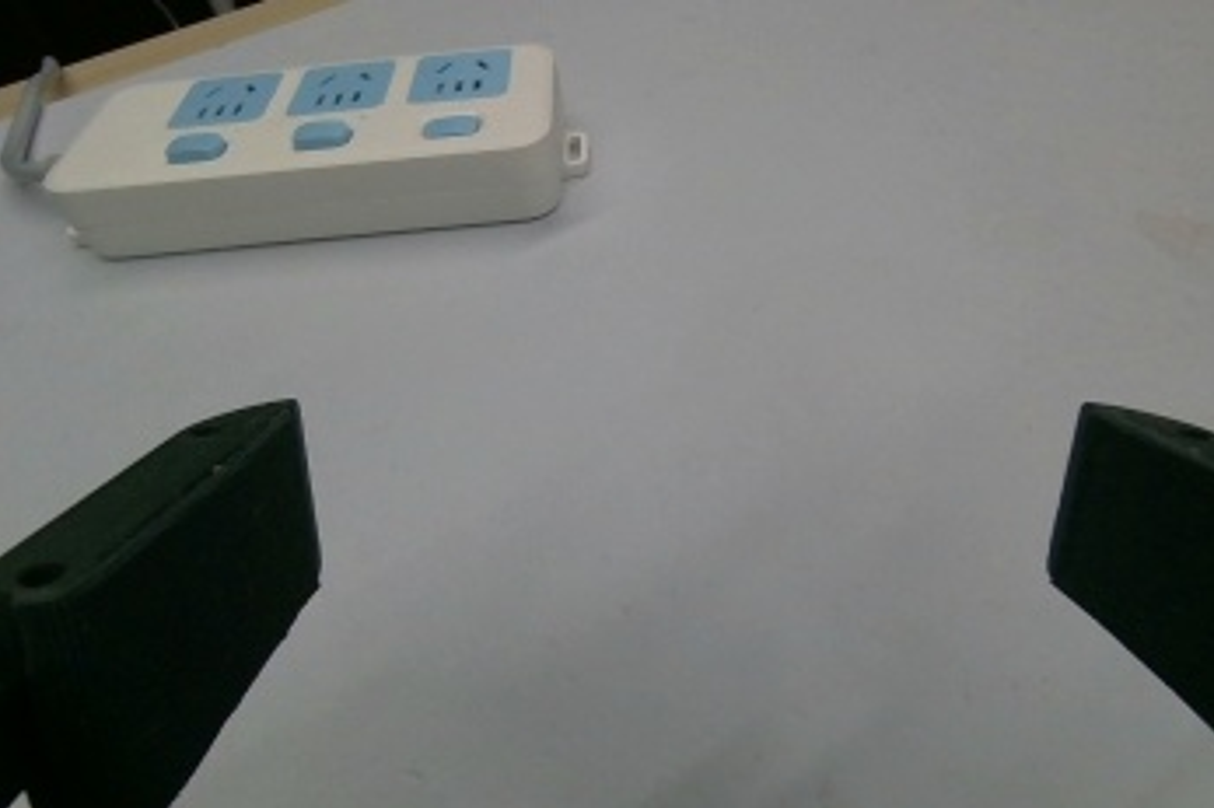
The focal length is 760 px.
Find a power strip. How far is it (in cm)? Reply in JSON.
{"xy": [418, 141], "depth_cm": 23.7}
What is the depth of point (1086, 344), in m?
0.198
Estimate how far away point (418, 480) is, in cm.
19.0
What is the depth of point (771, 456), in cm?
18.5
